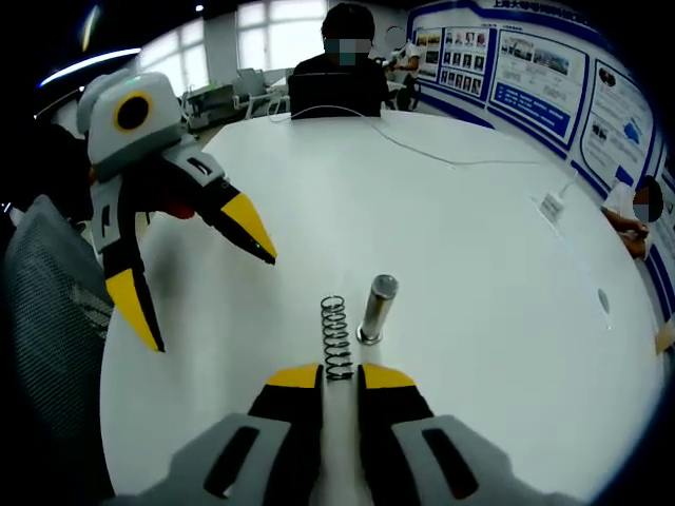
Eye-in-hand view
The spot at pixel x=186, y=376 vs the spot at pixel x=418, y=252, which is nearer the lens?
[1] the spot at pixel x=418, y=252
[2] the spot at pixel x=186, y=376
[2] the spot at pixel x=186, y=376
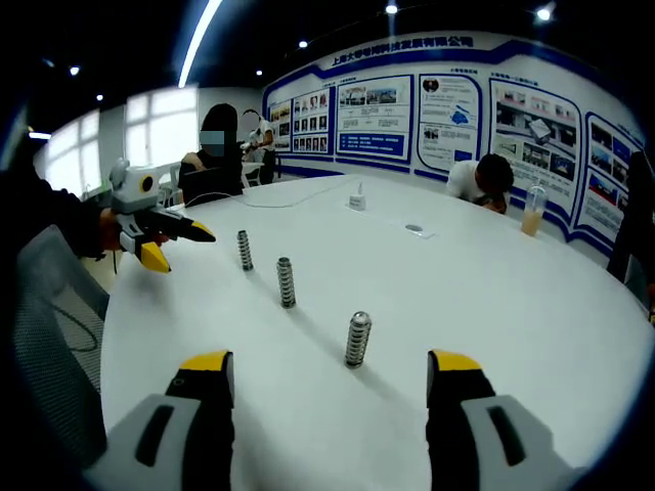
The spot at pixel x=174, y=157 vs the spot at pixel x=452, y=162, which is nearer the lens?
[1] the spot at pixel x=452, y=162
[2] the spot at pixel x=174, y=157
[1] the spot at pixel x=452, y=162
